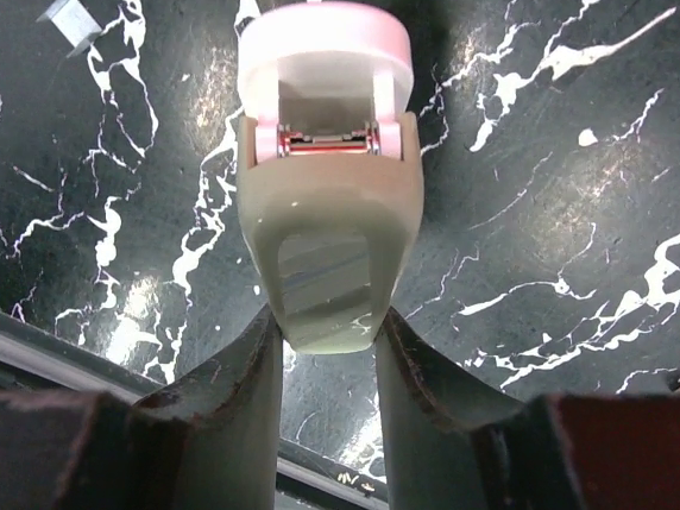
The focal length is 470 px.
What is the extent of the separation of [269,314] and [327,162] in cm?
7.1

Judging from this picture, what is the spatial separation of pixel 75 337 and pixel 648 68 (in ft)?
0.83

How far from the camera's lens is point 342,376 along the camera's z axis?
21.5 cm

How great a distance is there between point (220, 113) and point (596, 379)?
187mm

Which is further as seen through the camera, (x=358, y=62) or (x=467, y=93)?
(x=467, y=93)

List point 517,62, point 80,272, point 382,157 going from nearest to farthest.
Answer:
point 382,157, point 517,62, point 80,272

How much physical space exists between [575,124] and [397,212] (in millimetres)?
107

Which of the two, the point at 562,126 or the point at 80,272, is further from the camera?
the point at 80,272

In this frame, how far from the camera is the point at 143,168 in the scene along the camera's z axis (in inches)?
6.74

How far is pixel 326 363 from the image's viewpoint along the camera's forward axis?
8.36 inches

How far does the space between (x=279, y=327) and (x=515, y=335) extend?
0.378 ft

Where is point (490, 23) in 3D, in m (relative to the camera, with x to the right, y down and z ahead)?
(0.044, -0.068, 0.135)

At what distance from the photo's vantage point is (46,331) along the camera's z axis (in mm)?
221

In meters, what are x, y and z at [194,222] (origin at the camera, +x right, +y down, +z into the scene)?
(-0.057, -0.012, 0.181)

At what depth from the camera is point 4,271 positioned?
0.20 metres

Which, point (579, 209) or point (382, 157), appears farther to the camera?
point (579, 209)

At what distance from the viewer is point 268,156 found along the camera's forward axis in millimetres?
67

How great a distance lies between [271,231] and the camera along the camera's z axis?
70mm

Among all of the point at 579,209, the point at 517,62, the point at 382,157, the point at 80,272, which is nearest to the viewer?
the point at 382,157

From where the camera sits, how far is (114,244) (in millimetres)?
190

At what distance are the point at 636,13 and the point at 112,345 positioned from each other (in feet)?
0.79

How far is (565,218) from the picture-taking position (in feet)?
0.54

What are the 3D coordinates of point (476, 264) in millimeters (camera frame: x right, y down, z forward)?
(52, 4, 177)
